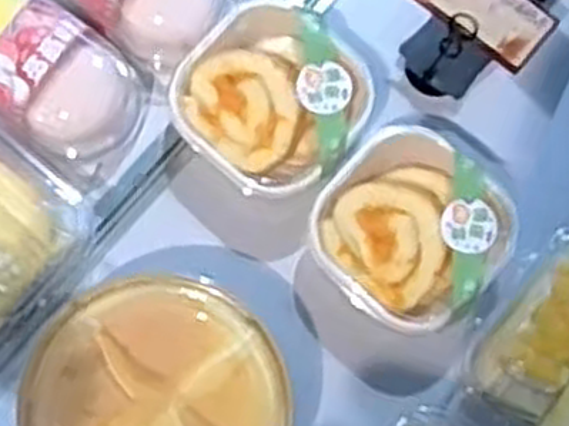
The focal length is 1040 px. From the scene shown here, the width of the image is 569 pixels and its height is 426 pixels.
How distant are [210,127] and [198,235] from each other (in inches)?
3.09

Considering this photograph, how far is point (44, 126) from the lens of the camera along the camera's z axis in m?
0.672

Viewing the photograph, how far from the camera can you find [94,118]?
0.679m

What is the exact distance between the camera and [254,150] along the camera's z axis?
0.657 metres

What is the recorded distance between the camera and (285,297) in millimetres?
695

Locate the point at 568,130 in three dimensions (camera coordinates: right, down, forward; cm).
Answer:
(19.4, -5.6, 72.1)

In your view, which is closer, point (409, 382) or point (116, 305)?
point (116, 305)

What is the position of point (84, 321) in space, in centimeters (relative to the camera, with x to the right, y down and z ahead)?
(-11.8, 6.4, 61.1)

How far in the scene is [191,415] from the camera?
0.604 meters

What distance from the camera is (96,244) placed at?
694 millimetres

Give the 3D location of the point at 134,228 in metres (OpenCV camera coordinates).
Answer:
(-0.101, 0.011, 0.697)

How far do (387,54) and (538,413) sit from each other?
0.259 metres

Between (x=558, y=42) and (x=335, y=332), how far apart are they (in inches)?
9.98

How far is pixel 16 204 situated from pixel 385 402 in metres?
0.268

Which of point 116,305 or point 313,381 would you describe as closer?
point 116,305

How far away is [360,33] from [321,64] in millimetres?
76

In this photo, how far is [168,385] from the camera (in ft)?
1.988

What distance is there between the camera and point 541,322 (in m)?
0.645

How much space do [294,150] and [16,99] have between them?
179 millimetres

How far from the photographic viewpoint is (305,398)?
0.684 m
